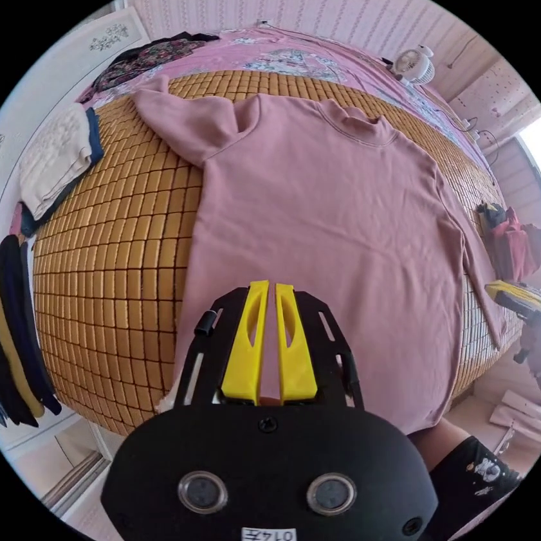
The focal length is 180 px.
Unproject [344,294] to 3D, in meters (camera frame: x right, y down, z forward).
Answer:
(0.124, 0.040, 0.286)

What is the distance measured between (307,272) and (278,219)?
100mm

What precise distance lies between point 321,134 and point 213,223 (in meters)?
0.342

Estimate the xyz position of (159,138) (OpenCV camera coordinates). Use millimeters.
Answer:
(-263, -315, 316)

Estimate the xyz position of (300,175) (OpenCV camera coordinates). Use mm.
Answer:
(56, -183, 321)

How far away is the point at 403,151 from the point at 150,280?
702 millimetres

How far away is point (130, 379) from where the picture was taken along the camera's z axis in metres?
0.230

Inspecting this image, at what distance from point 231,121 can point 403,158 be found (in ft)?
1.526

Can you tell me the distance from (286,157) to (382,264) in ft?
0.917

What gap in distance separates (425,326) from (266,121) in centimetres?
56.5

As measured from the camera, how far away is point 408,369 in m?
0.270

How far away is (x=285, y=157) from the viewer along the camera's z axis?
0.326 m

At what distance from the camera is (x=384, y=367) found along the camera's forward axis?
0.877ft

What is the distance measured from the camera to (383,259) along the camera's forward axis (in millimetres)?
306

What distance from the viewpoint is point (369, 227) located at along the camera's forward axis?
12.45 inches

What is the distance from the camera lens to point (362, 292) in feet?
0.949

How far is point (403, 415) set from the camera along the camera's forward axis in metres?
0.250

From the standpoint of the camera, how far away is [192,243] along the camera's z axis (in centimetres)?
26.8
